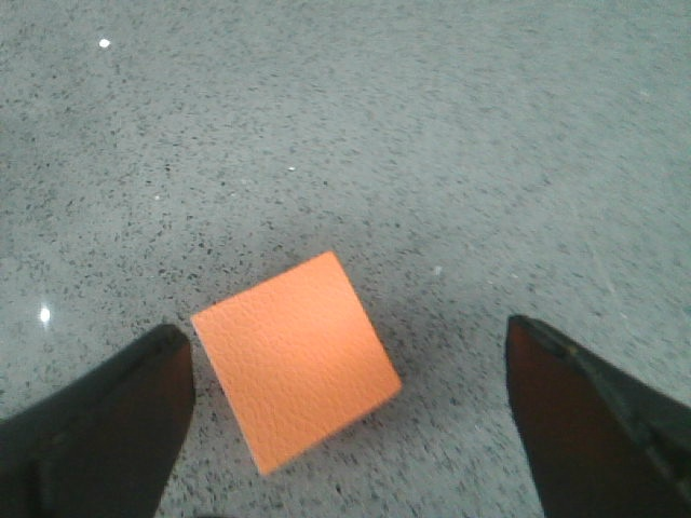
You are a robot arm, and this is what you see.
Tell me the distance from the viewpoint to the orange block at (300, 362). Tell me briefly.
The orange block at (300, 362) is at a depth of 19.3 centimeters.
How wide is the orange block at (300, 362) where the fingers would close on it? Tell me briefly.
The span of the orange block at (300, 362) from edge to edge is 5.8 centimeters.
